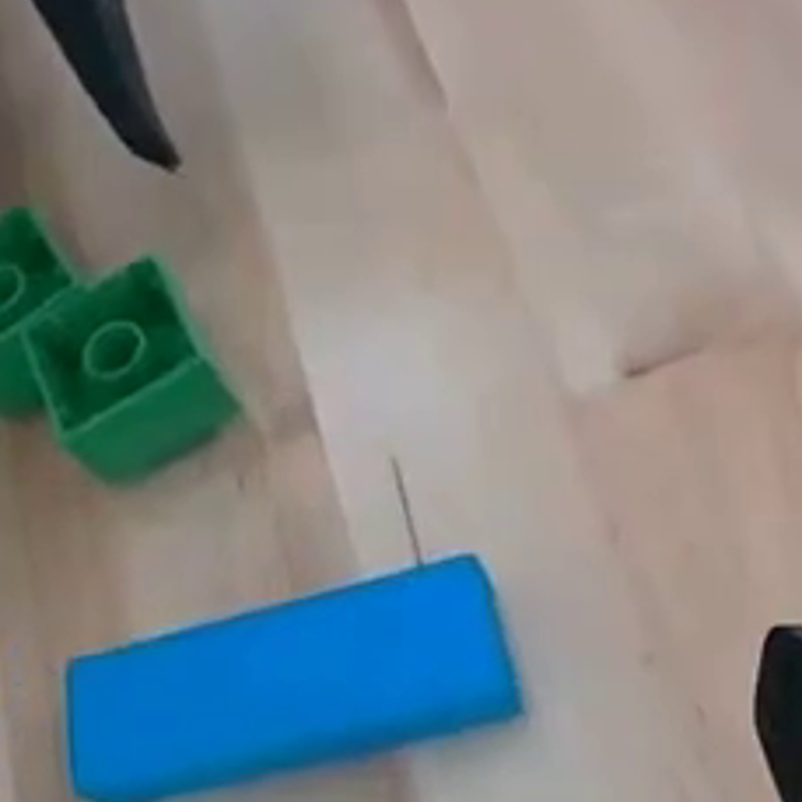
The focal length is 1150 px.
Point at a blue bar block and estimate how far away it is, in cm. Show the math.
Position in the image: (362, 670)
Edge pixels: (70, 741), (501, 633)
Apparent span = √((501 − 70)² + (741 − 633)²) = 444 px
True span ≈ 7.4 cm
Distance from the camera = focal length × true span / apparent span = 1150 × 7.4 / 444 = 19.2 cm
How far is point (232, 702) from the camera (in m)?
0.186
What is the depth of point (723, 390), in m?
0.197
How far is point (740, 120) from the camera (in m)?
0.220
